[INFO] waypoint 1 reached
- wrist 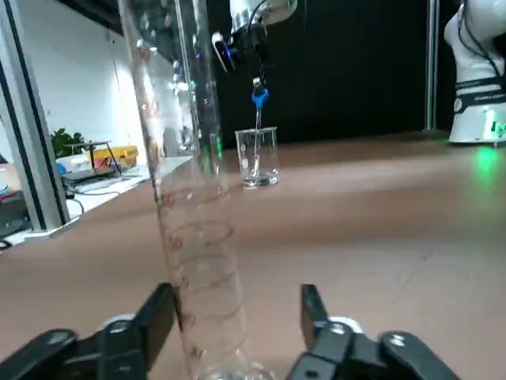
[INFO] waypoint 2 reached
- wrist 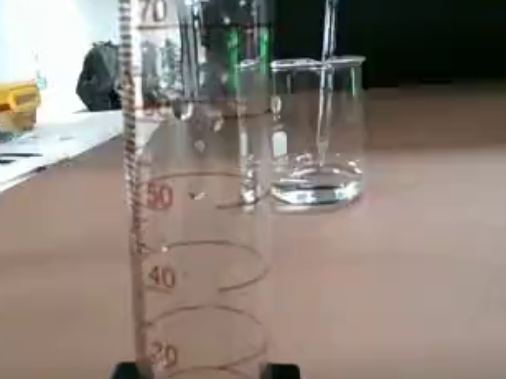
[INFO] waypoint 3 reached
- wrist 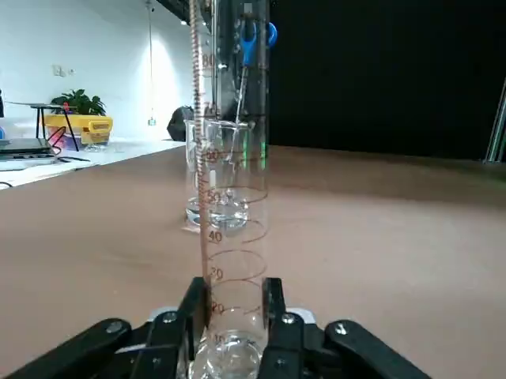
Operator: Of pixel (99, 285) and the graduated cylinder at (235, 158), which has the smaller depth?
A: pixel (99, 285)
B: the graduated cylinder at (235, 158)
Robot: B
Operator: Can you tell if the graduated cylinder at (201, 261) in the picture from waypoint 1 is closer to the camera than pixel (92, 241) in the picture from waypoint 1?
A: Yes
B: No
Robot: A
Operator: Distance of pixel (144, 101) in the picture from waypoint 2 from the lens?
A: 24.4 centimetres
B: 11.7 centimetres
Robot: B
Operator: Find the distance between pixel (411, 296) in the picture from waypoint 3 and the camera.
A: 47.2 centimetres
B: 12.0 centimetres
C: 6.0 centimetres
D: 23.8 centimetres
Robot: D
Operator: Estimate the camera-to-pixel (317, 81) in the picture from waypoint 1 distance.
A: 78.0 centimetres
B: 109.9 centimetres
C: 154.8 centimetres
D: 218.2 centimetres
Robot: C
